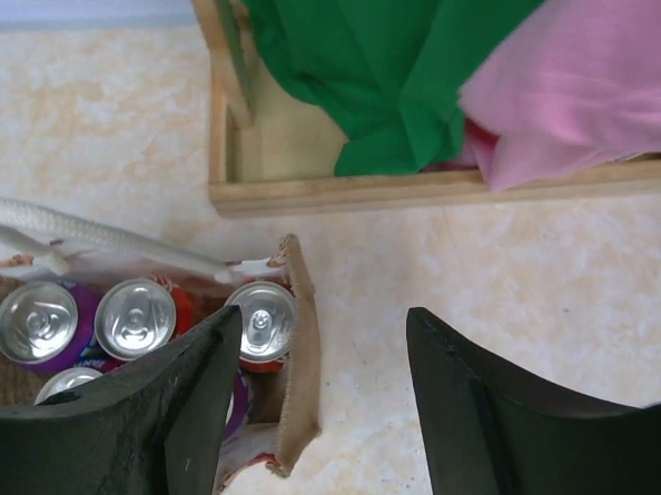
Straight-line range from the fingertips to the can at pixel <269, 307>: 14.9 cm.
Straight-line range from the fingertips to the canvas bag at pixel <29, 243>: 18.7 cm.
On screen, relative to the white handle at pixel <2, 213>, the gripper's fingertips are lower.
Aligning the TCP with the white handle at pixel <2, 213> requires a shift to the left.
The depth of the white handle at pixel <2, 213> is 15.7 cm.
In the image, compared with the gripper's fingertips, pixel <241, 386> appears lower.
